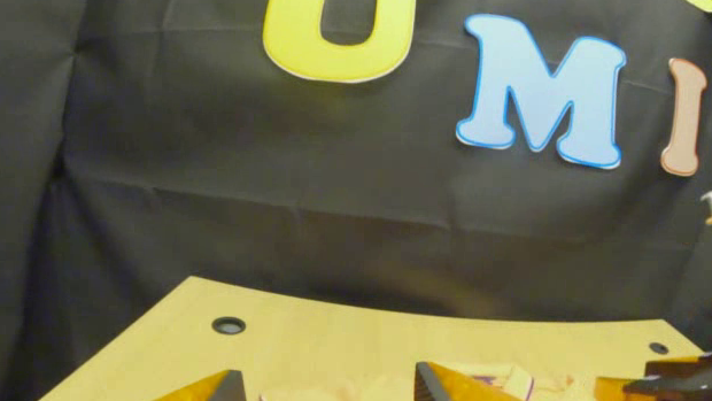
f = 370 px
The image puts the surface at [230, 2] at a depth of 0.701 m.
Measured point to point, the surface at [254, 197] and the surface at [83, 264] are 0.555 m apart.
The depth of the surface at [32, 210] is 0.657 m.
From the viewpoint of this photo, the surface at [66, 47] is 0.683 m away.
